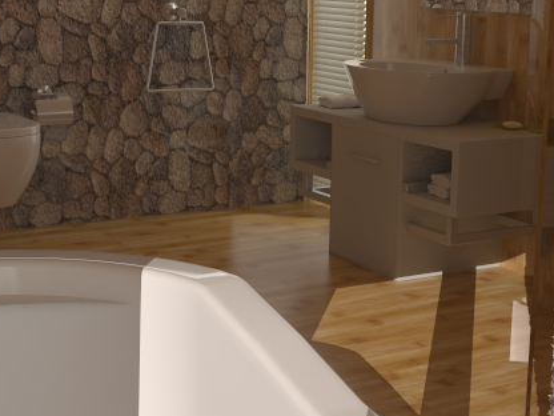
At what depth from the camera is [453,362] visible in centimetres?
349

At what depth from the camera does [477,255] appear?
4559mm

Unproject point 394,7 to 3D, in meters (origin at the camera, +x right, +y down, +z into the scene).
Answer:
(0.51, -0.87, 5.09)

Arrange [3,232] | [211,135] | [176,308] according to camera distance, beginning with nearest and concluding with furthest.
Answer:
1. [176,308]
2. [3,232]
3. [211,135]

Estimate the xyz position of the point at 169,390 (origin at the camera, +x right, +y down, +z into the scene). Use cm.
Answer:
(-16, 27, 177)

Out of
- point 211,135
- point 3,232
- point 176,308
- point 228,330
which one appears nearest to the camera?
point 228,330

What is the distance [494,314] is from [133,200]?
6.59 ft

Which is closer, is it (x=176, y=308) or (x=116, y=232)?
(x=176, y=308)

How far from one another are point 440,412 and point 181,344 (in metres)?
1.50

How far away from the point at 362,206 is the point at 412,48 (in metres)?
0.85

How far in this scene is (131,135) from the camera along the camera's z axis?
209 inches

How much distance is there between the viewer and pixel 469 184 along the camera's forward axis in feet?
13.3

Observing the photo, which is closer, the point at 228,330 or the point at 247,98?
the point at 228,330

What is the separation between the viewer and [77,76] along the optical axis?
5149 millimetres

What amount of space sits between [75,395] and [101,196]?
3.50 meters

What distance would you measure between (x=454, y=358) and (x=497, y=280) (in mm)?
948

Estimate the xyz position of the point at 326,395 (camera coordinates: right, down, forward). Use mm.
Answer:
(64, 239, 1506)

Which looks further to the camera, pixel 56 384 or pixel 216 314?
pixel 56 384

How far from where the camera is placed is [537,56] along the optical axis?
10.7ft

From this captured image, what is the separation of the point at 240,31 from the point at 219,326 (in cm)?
396

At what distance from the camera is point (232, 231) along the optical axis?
5179mm

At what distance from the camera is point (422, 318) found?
393cm

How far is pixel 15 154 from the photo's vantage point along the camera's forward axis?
4561 millimetres
